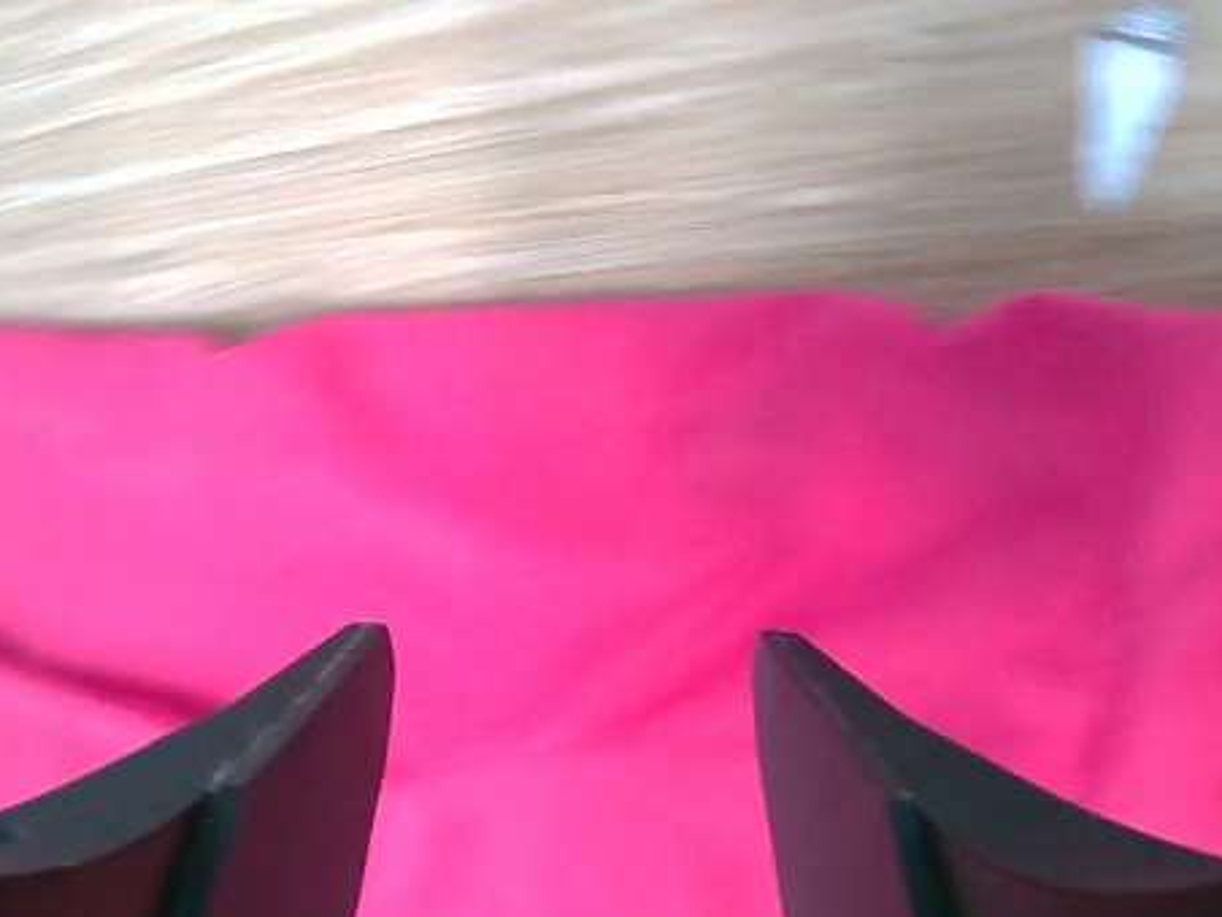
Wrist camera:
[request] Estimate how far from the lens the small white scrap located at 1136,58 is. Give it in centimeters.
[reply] About 16 centimeters
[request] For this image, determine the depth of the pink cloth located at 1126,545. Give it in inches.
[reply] About 7 inches
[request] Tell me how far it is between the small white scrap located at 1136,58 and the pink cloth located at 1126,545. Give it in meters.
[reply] About 0.07 meters
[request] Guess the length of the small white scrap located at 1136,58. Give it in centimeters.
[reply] About 3 centimeters
